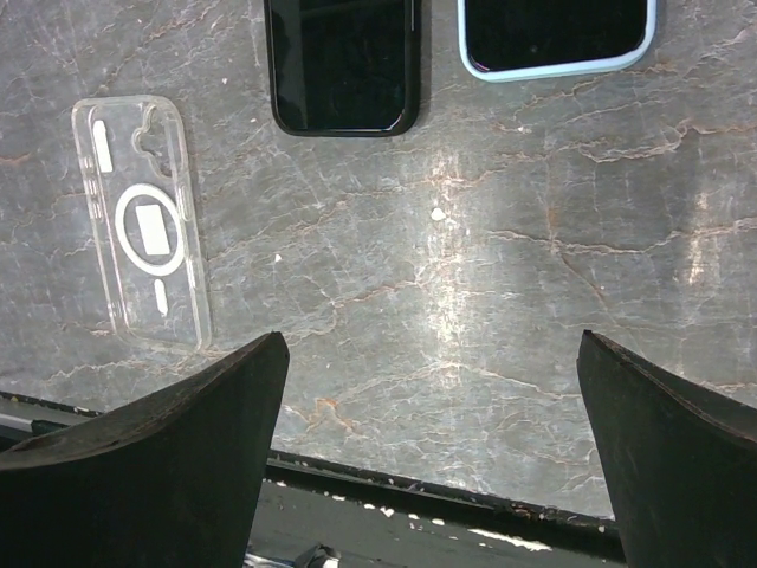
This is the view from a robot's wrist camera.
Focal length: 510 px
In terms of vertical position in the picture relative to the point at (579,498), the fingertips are further up.
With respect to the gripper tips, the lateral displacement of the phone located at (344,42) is 3.9 centimeters left.
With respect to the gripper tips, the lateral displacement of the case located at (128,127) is 17.8 centimeters left.
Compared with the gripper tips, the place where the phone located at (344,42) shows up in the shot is higher.
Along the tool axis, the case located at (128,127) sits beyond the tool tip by 18.0 centimeters.
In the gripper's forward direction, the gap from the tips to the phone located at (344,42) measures 14.9 centimeters.
